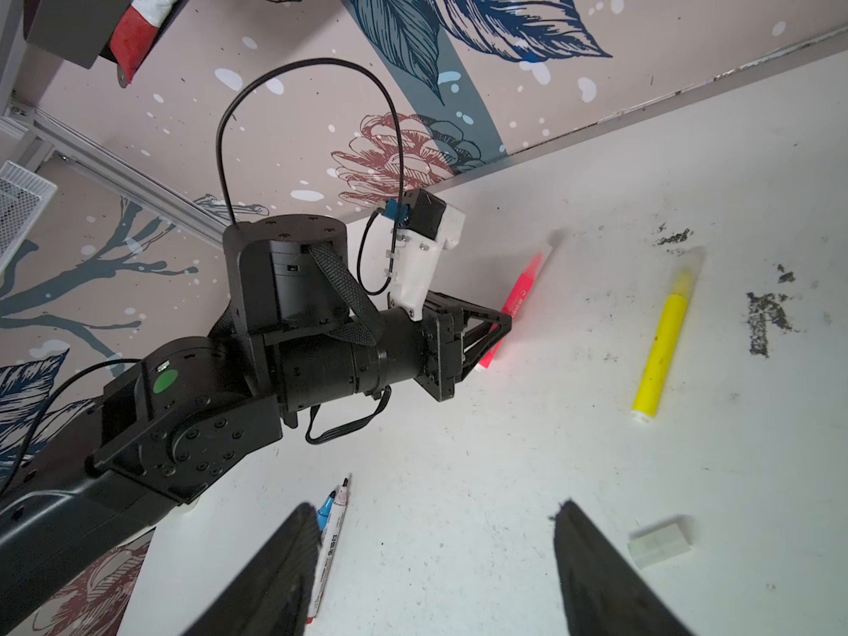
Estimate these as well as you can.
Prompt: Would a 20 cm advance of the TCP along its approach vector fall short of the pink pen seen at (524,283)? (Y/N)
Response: Y

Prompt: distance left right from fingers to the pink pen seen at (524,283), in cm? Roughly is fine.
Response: Right: 9 cm

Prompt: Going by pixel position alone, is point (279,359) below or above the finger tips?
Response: Above

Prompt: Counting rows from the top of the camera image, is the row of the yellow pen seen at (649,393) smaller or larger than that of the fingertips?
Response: Smaller

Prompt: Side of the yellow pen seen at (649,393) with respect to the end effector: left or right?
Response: Right

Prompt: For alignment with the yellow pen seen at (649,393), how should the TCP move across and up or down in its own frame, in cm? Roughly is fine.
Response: Right: 16 cm; down: 8 cm

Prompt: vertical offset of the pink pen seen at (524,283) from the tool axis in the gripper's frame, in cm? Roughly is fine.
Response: Down: 5 cm

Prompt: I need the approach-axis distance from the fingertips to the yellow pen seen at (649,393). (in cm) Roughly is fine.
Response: Around 16 cm

